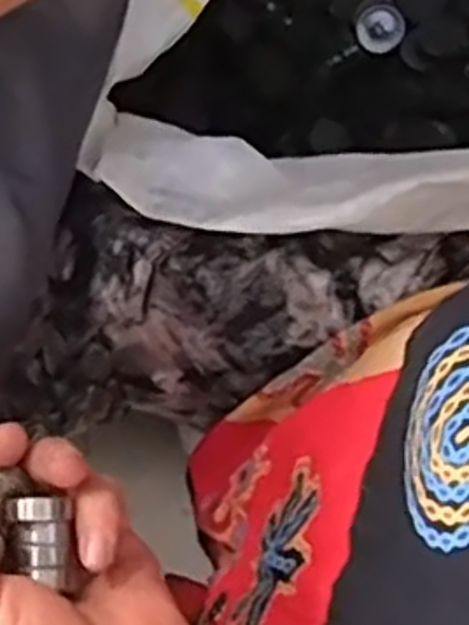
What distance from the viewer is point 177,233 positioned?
1.532ft

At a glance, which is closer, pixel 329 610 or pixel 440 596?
pixel 440 596

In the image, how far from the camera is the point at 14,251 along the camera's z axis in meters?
0.385

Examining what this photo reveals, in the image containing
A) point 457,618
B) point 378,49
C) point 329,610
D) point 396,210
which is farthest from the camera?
point 378,49

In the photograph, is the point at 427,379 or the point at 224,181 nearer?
the point at 427,379

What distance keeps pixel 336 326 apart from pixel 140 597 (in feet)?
0.632

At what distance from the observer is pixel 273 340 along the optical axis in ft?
1.544

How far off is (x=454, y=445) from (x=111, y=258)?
0.227 metres

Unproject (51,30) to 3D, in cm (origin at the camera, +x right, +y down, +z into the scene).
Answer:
(-7.5, -11.5, 40.3)

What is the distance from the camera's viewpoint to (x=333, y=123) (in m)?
0.686

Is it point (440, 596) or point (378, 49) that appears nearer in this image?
point (440, 596)

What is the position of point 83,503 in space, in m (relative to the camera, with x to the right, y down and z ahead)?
(-0.049, 0.061, 0.319)

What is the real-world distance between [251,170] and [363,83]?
0.772 ft

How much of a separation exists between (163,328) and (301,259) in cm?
7.5

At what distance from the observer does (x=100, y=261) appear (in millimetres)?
462

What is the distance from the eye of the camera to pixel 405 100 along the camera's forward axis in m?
0.683

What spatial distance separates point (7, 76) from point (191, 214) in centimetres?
10.8

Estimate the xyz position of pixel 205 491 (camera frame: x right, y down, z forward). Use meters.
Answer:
(-0.016, 0.096, 0.540)

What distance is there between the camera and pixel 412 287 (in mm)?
483

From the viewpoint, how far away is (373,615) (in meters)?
0.305

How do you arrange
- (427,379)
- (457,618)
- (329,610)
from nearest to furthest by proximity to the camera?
1. (457,618)
2. (427,379)
3. (329,610)

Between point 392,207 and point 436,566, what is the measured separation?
20.2cm

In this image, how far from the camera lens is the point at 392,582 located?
0.300 meters
